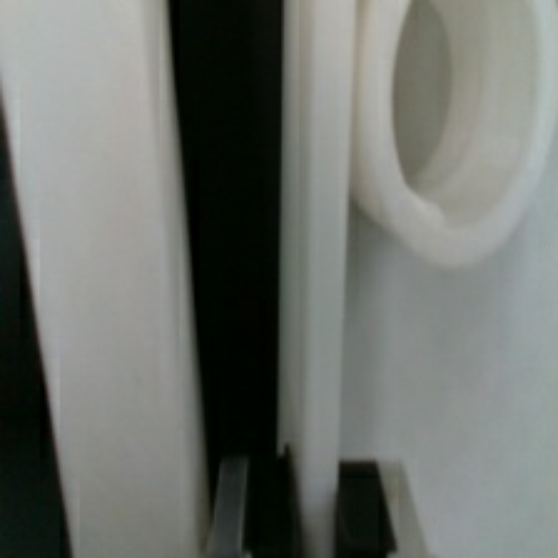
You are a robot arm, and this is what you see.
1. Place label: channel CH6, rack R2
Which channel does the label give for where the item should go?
CH6
2. depth of the surface at column 222, row 113
8.8 cm
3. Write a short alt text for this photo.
A blurry close-up of pale upright panels with dark gaps and a white ring-shaped part.
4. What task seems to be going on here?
The gripper seems to be up close to some pale panels, but the exact task isn't clear.
5. Please tell me the depth of the round socket at column 462, row 125 as seen from the camera.
7.3 cm
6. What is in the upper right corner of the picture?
a white round ring with a hollow centre
